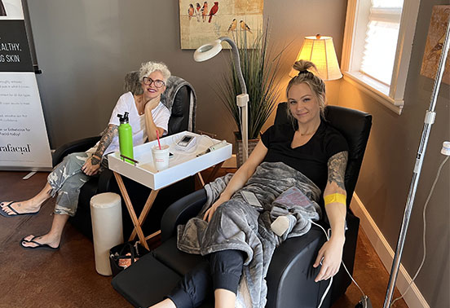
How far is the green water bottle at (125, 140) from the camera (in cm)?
197.9
